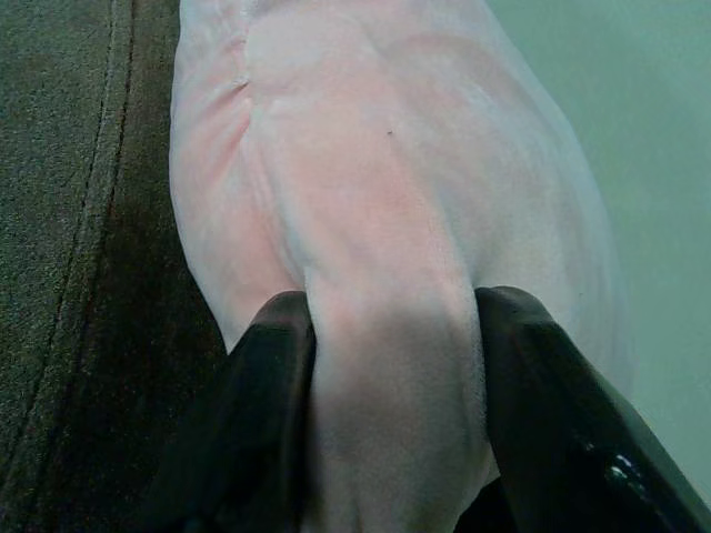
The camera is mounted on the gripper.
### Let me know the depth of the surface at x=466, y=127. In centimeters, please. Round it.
12

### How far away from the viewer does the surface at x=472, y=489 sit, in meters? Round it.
0.08

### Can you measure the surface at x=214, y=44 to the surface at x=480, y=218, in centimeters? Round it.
10

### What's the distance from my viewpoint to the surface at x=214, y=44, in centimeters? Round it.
15

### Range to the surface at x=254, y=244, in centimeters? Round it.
11

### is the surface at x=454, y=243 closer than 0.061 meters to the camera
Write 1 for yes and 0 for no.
0

